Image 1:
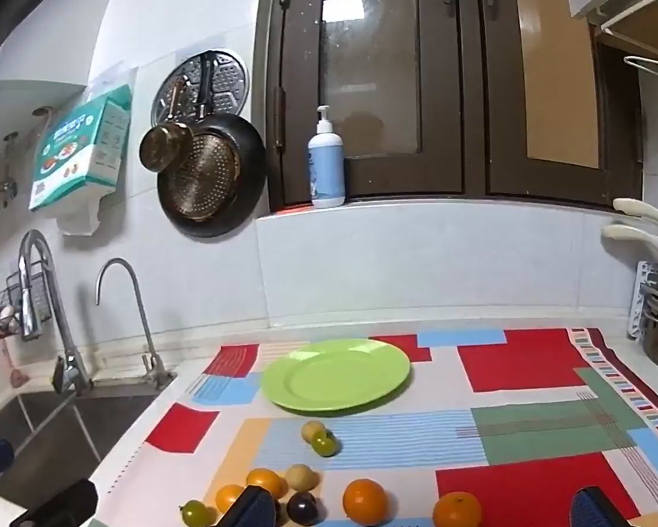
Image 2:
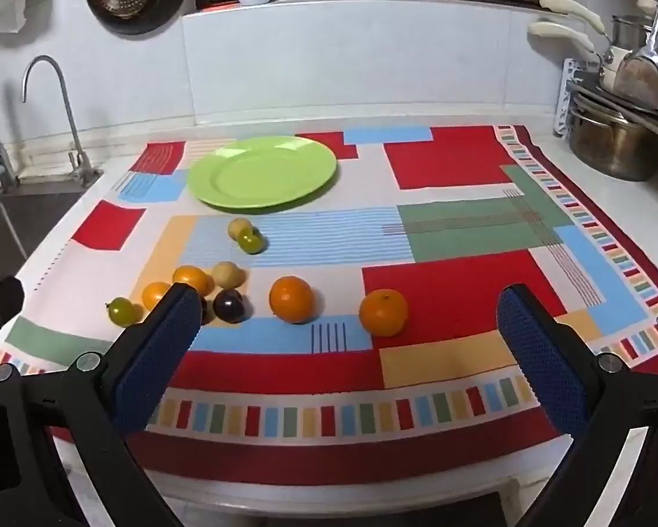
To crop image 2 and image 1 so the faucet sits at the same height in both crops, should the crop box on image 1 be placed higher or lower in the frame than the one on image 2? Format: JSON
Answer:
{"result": "lower"}
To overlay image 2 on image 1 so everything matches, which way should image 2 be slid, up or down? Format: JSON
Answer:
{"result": "down"}
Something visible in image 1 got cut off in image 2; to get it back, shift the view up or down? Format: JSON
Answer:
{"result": "up"}
